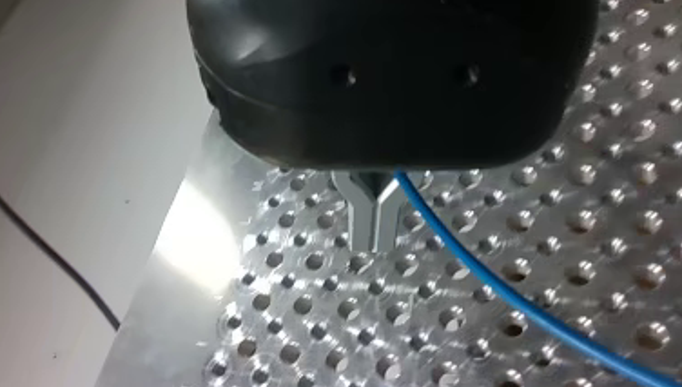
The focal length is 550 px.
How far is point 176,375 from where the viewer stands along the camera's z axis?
8.86 inches

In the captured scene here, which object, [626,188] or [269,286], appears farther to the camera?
[269,286]

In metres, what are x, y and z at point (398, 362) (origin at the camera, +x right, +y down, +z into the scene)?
(0.020, 0.059, 0.192)

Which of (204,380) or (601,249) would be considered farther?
(204,380)

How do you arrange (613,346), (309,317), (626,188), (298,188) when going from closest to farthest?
(613,346), (626,188), (309,317), (298,188)

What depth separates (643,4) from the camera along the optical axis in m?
0.24

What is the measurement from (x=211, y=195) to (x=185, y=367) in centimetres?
8.6

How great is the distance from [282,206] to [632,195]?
0.14m

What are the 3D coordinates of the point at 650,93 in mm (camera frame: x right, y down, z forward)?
(116, -37, 211)

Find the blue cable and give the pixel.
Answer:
(523,309)

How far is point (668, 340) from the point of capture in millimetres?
164

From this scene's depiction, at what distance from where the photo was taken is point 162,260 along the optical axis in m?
0.26

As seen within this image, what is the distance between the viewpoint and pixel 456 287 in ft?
0.65

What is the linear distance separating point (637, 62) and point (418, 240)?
0.11m

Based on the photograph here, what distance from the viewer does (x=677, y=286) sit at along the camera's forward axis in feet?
0.56

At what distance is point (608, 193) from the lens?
0.641 feet

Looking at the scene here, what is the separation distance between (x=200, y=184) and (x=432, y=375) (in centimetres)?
15.6

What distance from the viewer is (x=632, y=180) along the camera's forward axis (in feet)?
0.64
